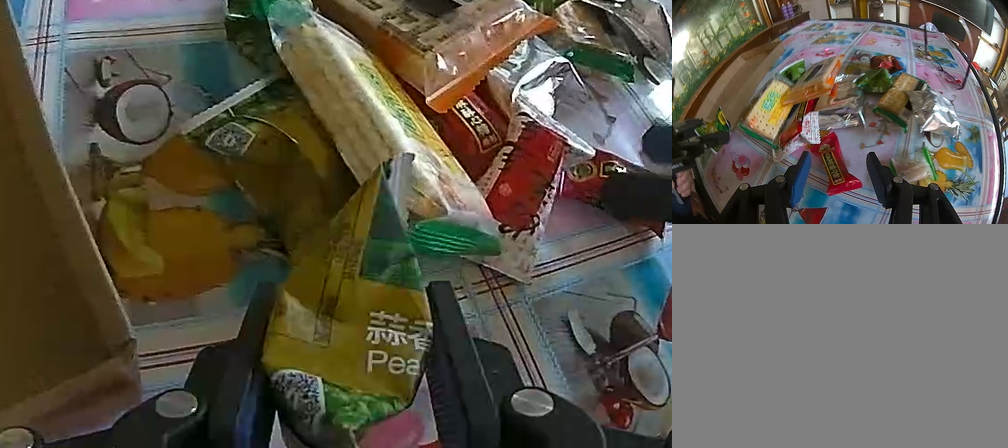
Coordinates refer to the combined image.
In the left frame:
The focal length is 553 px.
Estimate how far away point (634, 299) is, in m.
0.19
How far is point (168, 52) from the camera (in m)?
0.22
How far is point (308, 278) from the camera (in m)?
0.10
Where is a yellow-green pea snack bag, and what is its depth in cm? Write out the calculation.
Position in the image: (348, 339)
Endpoints: (277, 303), (427, 351)
Apparent span = sqrt((427 - 277)^2 + (351 - 303)^2) = 157 px
True span: about 2.9 cm
Depth = focal length * true span / apparent span = 553 * 2.9 / 157 = 10.2 cm
